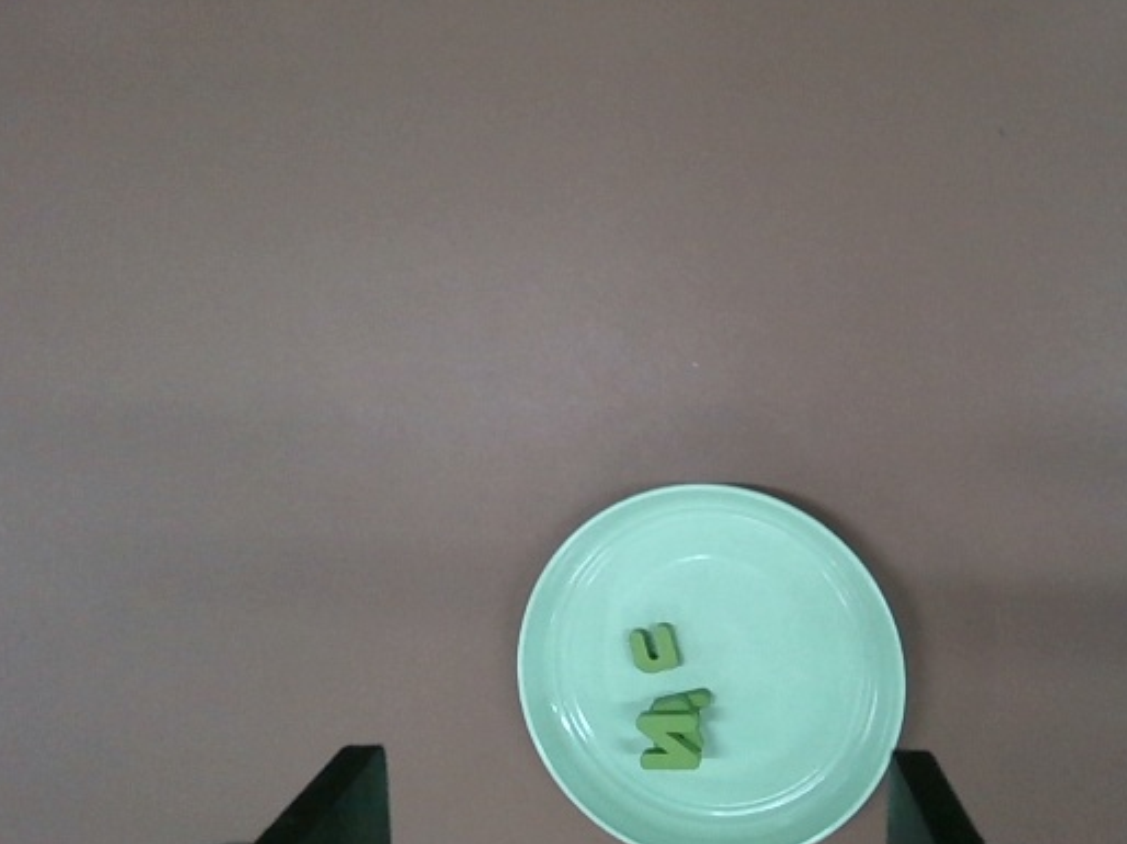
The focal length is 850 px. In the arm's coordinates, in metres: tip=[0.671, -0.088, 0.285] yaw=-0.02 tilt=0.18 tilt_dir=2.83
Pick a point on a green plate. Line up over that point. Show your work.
Green plate: pixel (836, 597)
Where the gripper would land: (765, 574)
Gap right in the picture ≈ 0.036 m
Gap up in the picture ≈ -0.011 m
Picture right, in the arm's axes = (cos(yaw), sin(yaw)) = (cos(-0.02), sin(-0.02)) = (1.000, -0.020)
Picture up, in the arm's axes = (-sin(yaw), cos(yaw)) = (0.020, 1.000)
Move = gap right × picture right + gap up × picture up = 0.036 × (1.000, -0.020) + (-0.011) × (0.020, 1.000) = (0.036, -0.012) m
Target = tip + move = (0.671, -0.088) + (0.036, -0.012) = (0.707, -0.100) m
Length of the move = √(0.036² + (-0.012)²) = 0.038 m
Already lined up (within 0.02 m)? 0.038 ≥ 0.02, so no
